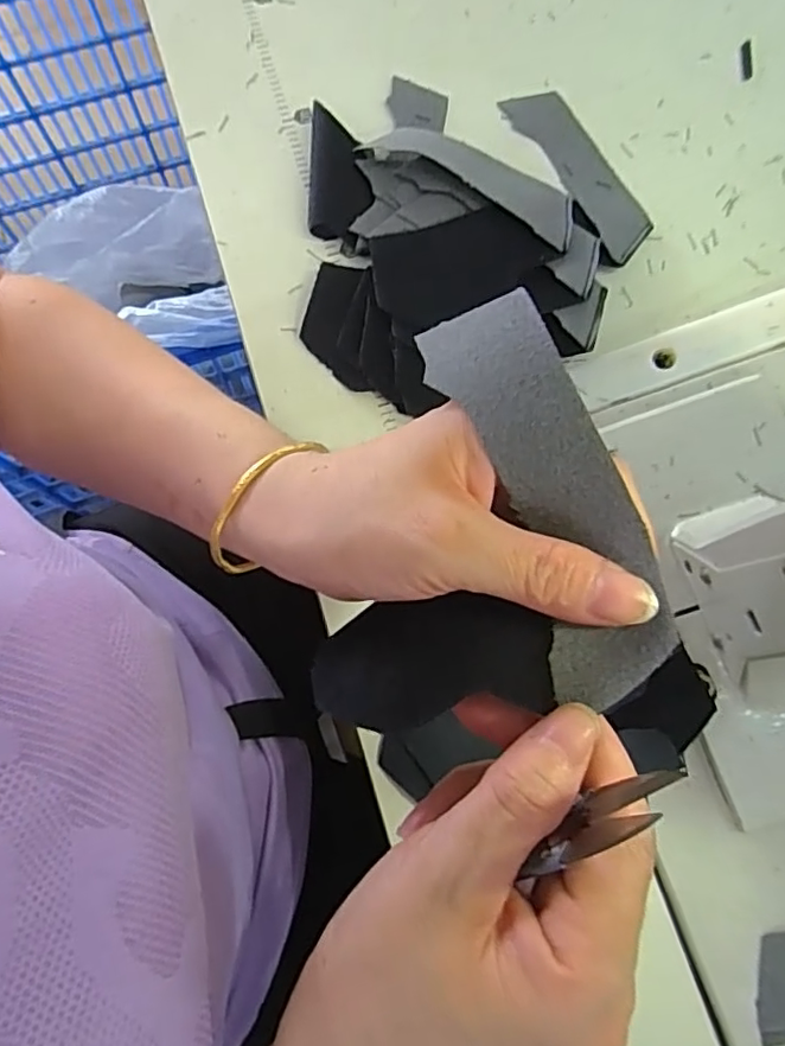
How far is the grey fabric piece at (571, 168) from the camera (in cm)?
39.7
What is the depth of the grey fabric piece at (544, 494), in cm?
19.3
